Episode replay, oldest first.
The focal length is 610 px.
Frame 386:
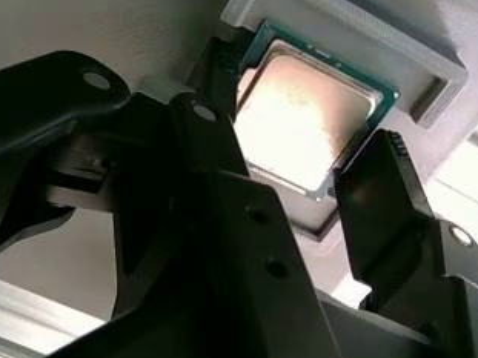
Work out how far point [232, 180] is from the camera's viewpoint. It's roughly 0.096 m from the lens.
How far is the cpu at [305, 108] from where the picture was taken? About 0.145 m.
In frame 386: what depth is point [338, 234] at Depth: 0.169 m.
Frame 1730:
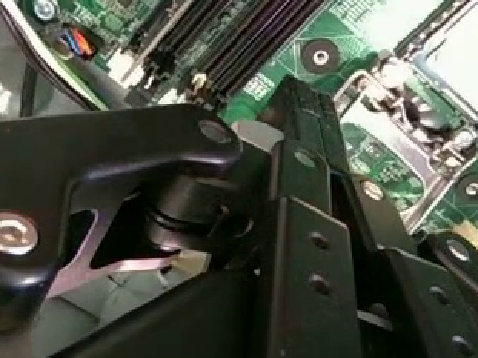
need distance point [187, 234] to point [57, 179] 0.034 m
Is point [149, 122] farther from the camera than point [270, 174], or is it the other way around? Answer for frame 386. I think point [270, 174].
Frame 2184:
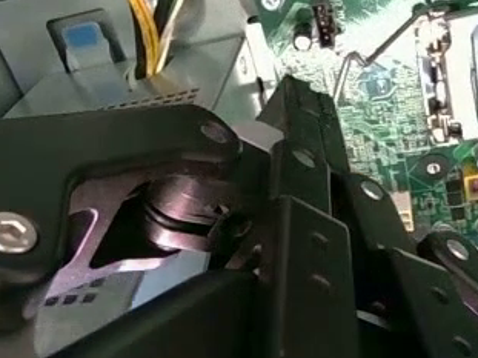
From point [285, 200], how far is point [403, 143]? My estimate is 0.138 m.
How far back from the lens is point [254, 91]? Around 0.224 m.
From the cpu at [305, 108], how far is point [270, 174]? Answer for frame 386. They're about 0.021 m apart.
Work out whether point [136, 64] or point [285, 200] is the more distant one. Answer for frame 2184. Looks like point [136, 64].
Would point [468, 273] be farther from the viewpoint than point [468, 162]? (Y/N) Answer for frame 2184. N
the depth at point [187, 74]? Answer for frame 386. Looks like 0.156 m.
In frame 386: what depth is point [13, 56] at Roughly 0.156 m from the viewpoint.
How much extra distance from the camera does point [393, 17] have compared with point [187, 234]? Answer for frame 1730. Approximately 0.070 m.
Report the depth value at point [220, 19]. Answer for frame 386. Approximately 0.136 m.
